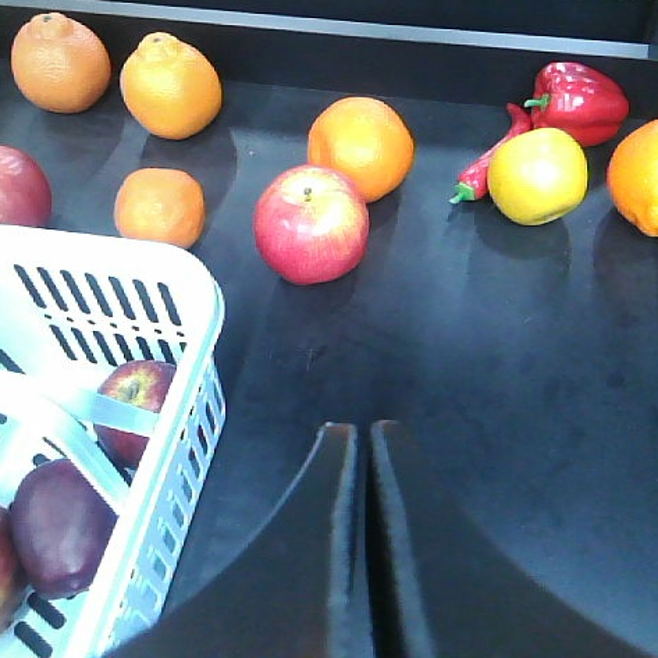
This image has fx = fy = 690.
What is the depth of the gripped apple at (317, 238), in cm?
55.7
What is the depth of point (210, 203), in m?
0.661
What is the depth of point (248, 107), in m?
0.747
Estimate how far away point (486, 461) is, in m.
0.496
